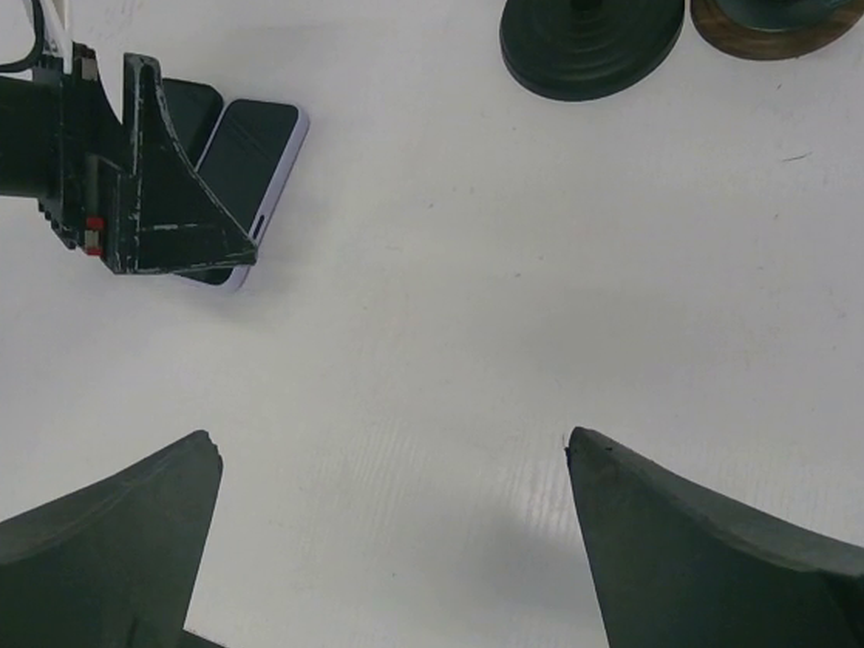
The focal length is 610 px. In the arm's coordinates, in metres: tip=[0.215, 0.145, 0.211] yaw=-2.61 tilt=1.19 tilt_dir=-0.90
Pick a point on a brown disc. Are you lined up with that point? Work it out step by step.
Brown disc: at (725, 34)
Spot straight below the gripper: (517, 498)
Gap right in the picture ~ 0.139 m
Gap up in the picture ~ 0.260 m
Picture right, in the arm's axes = (cos(yaw), sin(yaw)) = (cos(-2.61), sin(-2.61)) = (-0.862, -0.507)
Picture up, in the arm's axes = (-sin(yaw), cos(yaw)) = (0.507, -0.862)
Move = gap right * picture right + gap up * picture up = 0.139 * (-0.862, -0.507) + 0.260 * (0.507, -0.862) = (0.012, -0.295) m
Goal = tip + move = (0.215, 0.145) + (0.012, -0.295) = (0.227, -0.150) m
Distance to move = sqrt(0.012**2 + (-0.295)**2) = 0.295 m
Lined up (within 0.02 m)? 0.295 >= 0.02, so no
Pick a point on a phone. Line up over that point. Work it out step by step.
Phone: at (244, 161)
Spot straight below the gripper: (517, 498)
Gap right in the picture ~ -0.183 m
Gap up in the picture ~ 0.248 m
Picture right, in the arm's axes = (cos(yaw), sin(yaw)) = (cos(-2.61), sin(-2.61)) = (-0.862, -0.507)
Picture up, in the arm's axes = (-sin(yaw), cos(yaw)) = (0.507, -0.862)
Move = gap right * picture right + gap up * picture up = -0.183 * (-0.862, -0.507) + 0.248 * (0.507, -0.862) = (0.283, -0.121) m
Goal = tip + move = (0.215, 0.145) + (0.283, -0.121) = (0.498, 0.024) m
Distance to move = sqrt(0.283**2 + (-0.121)**2) = 0.308 m
Lined up already (within 0.02 m)? 0.308 >= 0.02, so no
